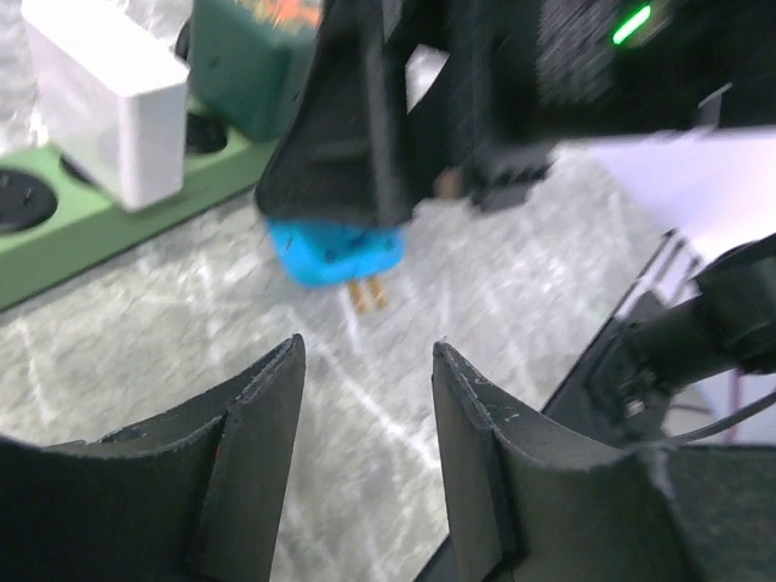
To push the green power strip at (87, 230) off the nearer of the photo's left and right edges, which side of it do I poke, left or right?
Right.
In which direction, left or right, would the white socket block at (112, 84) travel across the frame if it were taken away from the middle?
Left.
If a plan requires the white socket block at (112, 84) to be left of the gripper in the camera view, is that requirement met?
Yes.
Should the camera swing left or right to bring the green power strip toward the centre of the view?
Left.
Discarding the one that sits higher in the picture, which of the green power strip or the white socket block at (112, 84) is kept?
The green power strip.
